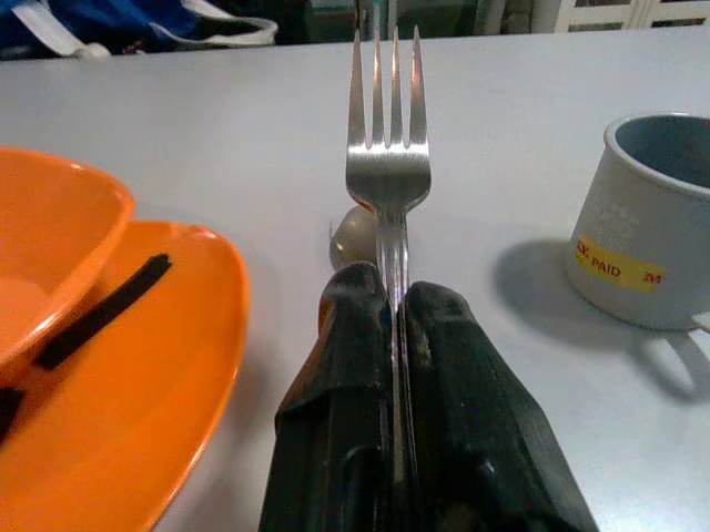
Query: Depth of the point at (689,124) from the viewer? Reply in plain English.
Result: The camera sees the point at (689,124) at a depth of 225 mm.
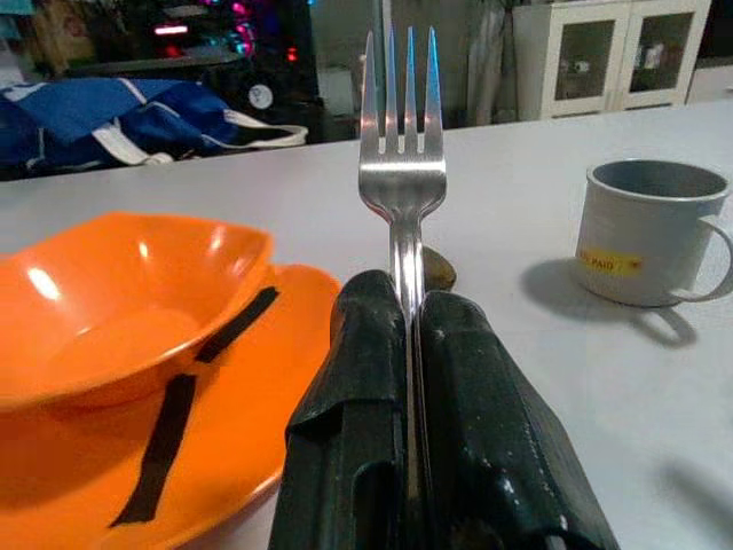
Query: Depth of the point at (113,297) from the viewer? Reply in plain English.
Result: The camera sees the point at (113,297) at a depth of 322 mm.
